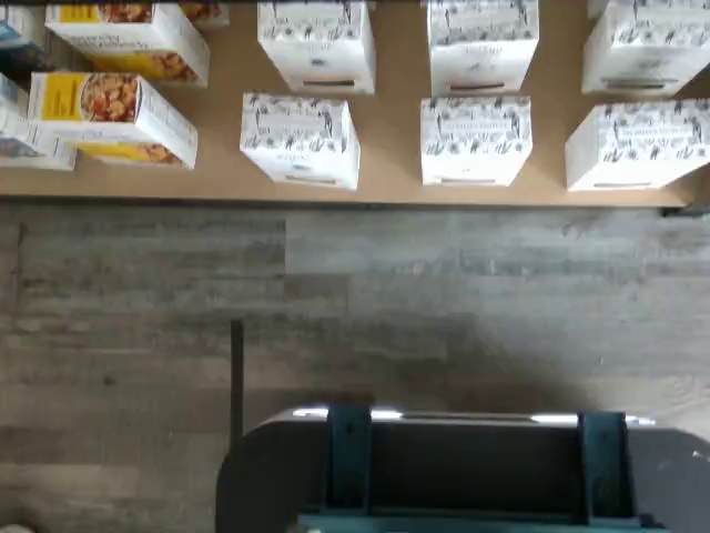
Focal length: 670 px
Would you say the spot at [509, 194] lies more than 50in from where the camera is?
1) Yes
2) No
2
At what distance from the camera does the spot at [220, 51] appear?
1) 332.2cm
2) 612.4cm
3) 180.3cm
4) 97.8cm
4
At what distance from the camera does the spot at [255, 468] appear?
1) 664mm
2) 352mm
1
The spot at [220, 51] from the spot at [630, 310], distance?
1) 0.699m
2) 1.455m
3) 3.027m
1
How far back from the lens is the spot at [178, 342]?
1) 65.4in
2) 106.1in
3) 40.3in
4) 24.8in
3
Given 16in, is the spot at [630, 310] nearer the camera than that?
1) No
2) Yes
1
